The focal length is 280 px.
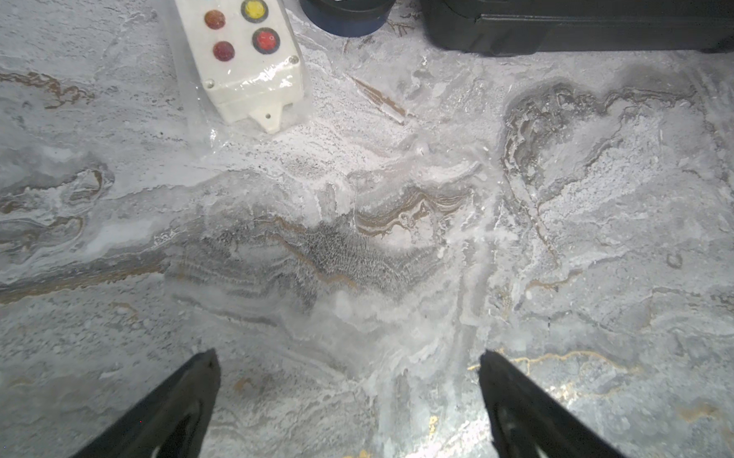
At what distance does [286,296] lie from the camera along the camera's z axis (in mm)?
164

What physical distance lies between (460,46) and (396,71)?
0.178 ft

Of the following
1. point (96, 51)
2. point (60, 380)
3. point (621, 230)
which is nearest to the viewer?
point (60, 380)

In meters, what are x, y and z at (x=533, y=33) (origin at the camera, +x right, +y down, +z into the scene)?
(0.121, -0.134, 0.205)

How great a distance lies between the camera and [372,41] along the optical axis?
21.4 cm

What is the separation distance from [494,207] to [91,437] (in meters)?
0.258

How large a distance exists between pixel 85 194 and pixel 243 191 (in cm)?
9.0

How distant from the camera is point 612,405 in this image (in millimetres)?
189

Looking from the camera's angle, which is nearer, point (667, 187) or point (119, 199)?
point (119, 199)

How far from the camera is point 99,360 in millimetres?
140

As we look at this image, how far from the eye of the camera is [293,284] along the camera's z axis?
16.6cm

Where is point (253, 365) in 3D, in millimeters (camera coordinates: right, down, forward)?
(-63, 70, 153)

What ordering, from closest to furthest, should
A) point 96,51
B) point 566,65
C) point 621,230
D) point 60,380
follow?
point 60,380 → point 96,51 → point 621,230 → point 566,65

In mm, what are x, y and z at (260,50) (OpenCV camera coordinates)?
(-62, -97, 153)

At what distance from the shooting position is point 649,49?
10.17 inches

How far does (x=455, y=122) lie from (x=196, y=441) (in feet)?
0.719

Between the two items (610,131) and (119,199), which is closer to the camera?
(119,199)

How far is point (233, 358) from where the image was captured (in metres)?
0.152

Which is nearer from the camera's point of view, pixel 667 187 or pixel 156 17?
pixel 156 17

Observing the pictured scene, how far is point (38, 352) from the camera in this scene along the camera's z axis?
13.5cm

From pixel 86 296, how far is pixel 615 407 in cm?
31.5

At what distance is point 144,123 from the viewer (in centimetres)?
16.8

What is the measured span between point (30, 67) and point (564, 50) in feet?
1.299
